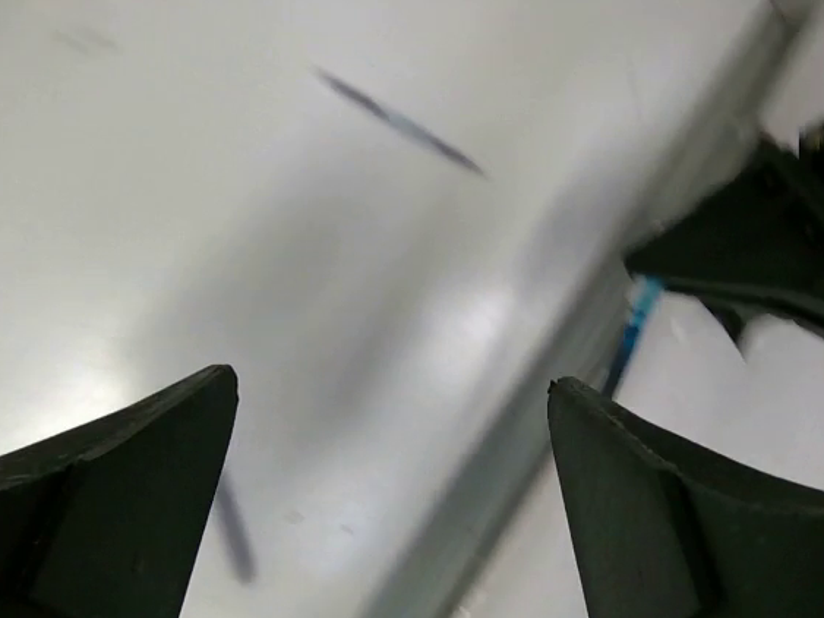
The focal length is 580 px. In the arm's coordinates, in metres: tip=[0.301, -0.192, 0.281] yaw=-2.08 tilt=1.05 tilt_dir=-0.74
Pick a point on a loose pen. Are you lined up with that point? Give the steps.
Loose pen: pixel (398, 122)
Spot straight below the gripper: (266, 386)
Error right in the picture ~ 0.093 m
Error up in the picture ~ 0.205 m
Picture right, in the arm's axes = (cos(yaw), sin(yaw)) = (cos(-2.08), sin(-2.08)) = (-0.487, -0.873)
Picture up, in the arm's axes = (-sin(yaw), cos(yaw)) = (0.873, -0.487)
Move = error right * picture right + error up * picture up = 0.093 * (-0.487, -0.873) + 0.205 * (0.873, -0.487) = (0.134, -0.181) m
Target = tip + move = (0.301, -0.192) + (0.134, -0.181) = (0.435, -0.373) m
Length of the move = sqrt(0.134**2 + (-0.181)**2) = 0.225 m
Lined up (within 0.02 m)? 0.225 >= 0.02, so no
